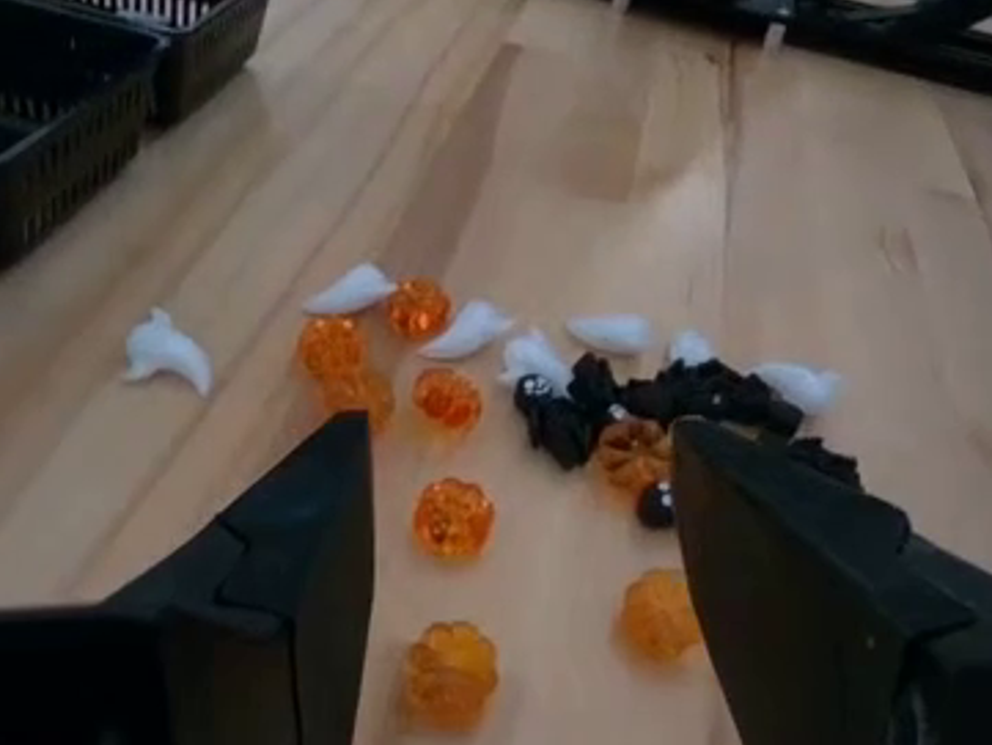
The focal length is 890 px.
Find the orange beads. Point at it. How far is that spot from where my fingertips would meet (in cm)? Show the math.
Where the fingertips would meet: pixel (567, 466), depth ≈ 11.0 cm
Orange beads: pixel (454, 520), depth ≈ 24.8 cm
Ahead = object depth - fingertip depth = 24.8 - 11.0 = 13.8 cm
Right of the fingertips ≈ -1.8 cm
Down from the fingertips ≈ 4.0 cm
Straight-line distance = √(ahead² + right² + down²) = √(13.8² + (-1.8)² + 4.0²) = 14.5 cm
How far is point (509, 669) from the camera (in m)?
0.223
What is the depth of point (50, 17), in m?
0.353
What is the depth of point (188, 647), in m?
0.047
